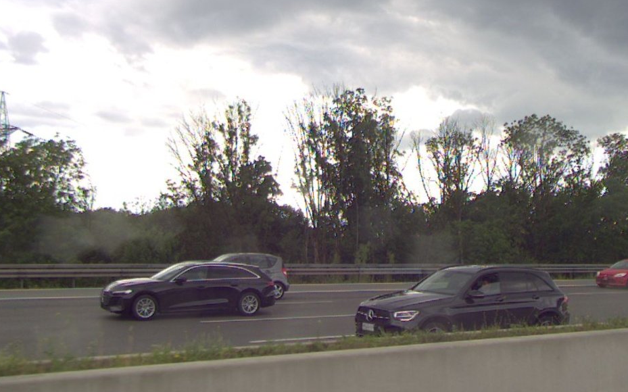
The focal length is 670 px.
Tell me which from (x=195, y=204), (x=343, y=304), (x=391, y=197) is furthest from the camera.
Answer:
(x=391, y=197)

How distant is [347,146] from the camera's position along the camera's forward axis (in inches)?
3005

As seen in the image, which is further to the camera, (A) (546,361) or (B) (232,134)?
(B) (232,134)

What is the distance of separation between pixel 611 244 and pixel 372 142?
3000 cm

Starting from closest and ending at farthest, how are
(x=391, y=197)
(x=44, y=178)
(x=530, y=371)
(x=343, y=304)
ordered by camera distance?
(x=530, y=371), (x=343, y=304), (x=44, y=178), (x=391, y=197)

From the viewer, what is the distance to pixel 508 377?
4.50m

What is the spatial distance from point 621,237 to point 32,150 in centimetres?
6427

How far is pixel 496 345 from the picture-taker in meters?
4.50

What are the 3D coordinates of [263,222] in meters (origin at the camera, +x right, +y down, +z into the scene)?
(-5.41, 2.81, 72.43)

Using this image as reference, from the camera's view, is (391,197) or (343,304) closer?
(343,304)

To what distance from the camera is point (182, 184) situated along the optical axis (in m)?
65.7

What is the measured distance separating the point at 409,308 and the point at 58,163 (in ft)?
204

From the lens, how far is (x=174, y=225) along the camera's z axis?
215 ft

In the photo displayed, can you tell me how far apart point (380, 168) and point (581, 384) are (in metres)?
75.6

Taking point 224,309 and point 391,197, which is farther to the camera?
point 391,197

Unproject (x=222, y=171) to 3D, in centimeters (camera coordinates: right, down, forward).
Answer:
(-920, -239, 6769)

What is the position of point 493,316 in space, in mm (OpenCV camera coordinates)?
(2271, 1465, 8313)

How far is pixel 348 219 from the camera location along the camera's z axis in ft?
249

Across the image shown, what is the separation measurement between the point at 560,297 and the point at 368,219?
58549 millimetres

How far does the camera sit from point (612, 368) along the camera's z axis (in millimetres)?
5045

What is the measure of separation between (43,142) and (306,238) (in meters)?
28.3

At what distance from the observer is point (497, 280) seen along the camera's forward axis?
13336 mm

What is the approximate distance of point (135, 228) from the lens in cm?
5826
